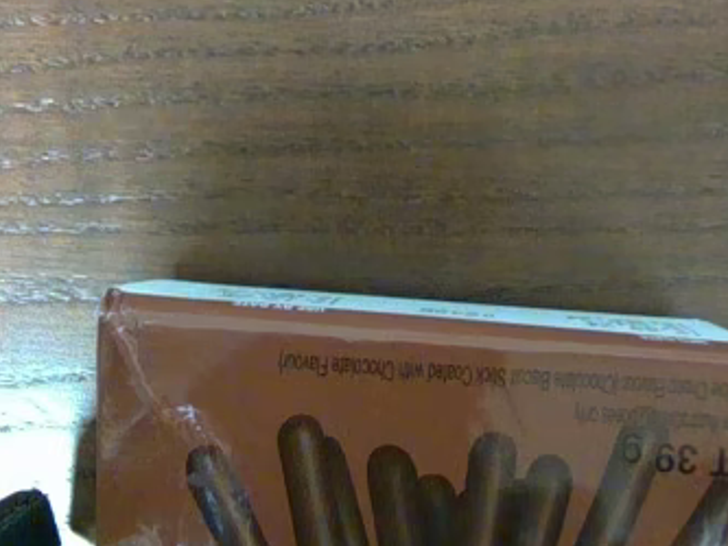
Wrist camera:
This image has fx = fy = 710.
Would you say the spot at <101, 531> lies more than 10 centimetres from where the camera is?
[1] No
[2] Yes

1

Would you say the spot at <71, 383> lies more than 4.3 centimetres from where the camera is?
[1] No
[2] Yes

2

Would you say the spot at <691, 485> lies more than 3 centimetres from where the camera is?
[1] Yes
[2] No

1

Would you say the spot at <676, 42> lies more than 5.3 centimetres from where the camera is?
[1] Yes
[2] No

1

